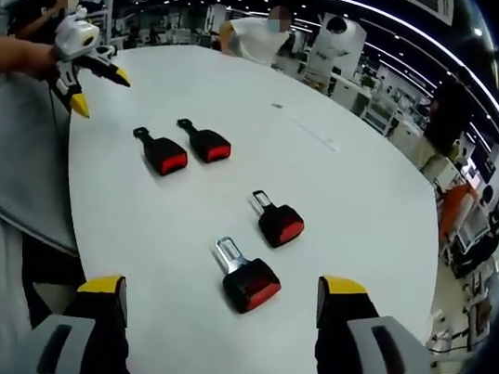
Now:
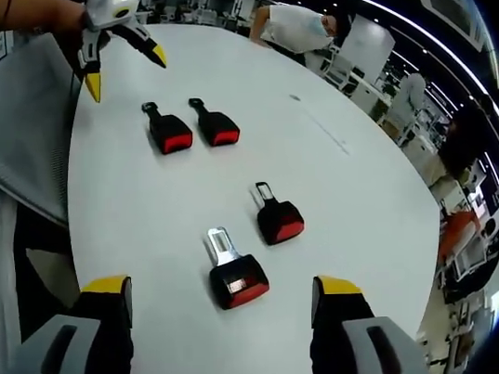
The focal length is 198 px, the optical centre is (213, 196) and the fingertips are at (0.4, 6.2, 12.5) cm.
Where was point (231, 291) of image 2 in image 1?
[246, 295]
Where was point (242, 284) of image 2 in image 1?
[256, 286]
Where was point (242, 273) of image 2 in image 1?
[254, 276]
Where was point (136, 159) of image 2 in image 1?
[135, 183]
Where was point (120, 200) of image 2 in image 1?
[126, 223]
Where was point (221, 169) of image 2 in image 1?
[218, 183]
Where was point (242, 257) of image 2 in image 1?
[251, 262]
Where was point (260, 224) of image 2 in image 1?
[262, 229]
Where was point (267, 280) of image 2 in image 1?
[278, 280]
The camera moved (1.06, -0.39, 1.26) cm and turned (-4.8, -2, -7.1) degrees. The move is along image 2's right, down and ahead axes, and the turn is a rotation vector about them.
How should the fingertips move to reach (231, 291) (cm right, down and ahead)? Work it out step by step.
Match in image 1: (246, 295)
Lens distortion: too large to triangulate
Depth ≈ 17.3 cm
Right of the camera ≈ 1.7 cm
Down from the camera ≈ 9.1 cm
Offset = (right, down, depth) - fingertips = (1.7, 9.1, 17.3) - (0.4, 6.2, 12.5) = (1.3, 2.9, 4.8) cm
Between the fingers? no
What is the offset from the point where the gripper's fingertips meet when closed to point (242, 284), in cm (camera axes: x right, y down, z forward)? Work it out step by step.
Match in image 1: (256, 286)
Lens distortion: too large to triangulate
Depth ≈ 17.9 cm
Right of the camera ≈ 2.9 cm
Down from the camera ≈ 8.6 cm
Offset = (right, down, depth) - fingertips = (2.9, 8.6, 17.9) - (0.4, 6.2, 12.5) = (2.5, 2.4, 5.4) cm
Between the fingers? no
